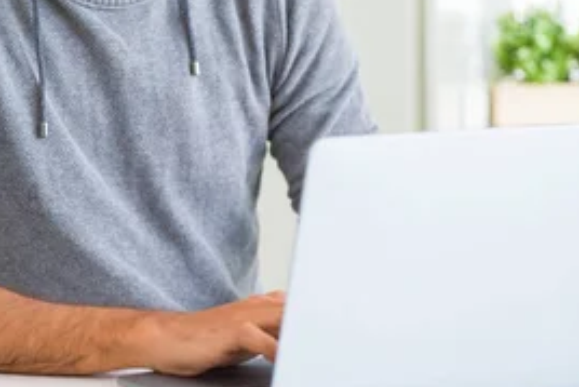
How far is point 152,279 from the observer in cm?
193

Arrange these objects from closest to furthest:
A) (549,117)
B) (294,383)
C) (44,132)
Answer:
(294,383) → (44,132) → (549,117)

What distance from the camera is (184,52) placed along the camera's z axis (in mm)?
1973

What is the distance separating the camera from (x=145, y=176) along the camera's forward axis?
6.35 ft

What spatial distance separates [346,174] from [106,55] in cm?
75

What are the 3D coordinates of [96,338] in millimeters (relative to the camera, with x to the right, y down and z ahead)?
(-177, 132, 1509)

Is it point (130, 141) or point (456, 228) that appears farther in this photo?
point (130, 141)

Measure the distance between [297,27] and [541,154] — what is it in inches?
29.0

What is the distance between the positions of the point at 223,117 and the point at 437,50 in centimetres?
102

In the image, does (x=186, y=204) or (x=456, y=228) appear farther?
(x=186, y=204)

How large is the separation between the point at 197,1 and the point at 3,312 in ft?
1.88

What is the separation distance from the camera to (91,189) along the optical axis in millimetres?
1900

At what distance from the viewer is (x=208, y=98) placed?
1.97 metres

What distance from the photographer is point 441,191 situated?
128cm

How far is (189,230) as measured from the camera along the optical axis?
1945 millimetres

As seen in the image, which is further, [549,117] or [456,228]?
[549,117]

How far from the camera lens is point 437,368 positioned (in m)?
1.35

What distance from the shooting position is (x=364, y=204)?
124 centimetres

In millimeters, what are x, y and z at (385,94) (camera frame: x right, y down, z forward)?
(170, -176, 2928)

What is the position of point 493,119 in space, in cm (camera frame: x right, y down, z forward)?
(41, -15, 334)

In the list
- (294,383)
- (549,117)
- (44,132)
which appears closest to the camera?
(294,383)

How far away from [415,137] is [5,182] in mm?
769

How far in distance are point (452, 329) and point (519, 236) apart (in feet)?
0.30
